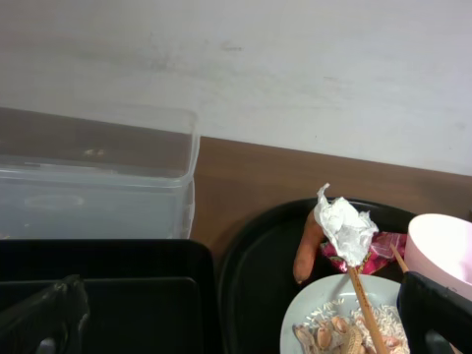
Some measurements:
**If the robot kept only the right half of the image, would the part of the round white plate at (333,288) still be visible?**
Yes

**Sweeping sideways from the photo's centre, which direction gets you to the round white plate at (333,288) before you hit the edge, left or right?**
Right

